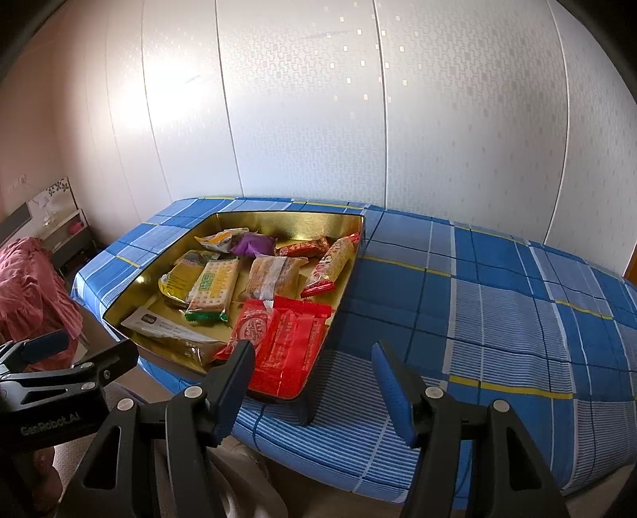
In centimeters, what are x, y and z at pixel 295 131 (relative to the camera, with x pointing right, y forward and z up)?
(-4.5, 49.4, 33.5)

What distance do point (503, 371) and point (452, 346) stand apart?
69 mm

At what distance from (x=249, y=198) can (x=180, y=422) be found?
26.03 inches

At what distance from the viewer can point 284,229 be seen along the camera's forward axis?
1.310 ft

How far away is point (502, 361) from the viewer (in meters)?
0.197

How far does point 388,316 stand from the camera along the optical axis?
273mm

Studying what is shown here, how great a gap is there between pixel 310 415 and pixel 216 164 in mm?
690

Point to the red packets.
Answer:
[286, 342]

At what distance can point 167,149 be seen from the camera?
64.5 centimetres

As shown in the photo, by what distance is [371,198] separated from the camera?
1.741 ft

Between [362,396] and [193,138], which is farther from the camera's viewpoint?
[193,138]

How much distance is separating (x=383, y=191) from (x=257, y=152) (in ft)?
1.089

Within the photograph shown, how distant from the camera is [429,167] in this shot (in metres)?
0.436

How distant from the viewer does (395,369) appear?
88mm

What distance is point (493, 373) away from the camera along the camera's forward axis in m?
0.190

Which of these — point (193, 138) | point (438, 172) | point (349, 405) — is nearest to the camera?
point (349, 405)

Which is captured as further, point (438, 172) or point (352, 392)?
point (438, 172)

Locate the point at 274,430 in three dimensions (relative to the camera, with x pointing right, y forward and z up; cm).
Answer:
(-3.5, 17.9, -13.2)

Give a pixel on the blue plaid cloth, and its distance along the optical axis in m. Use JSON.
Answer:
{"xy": [497, 303], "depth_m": 0.262}
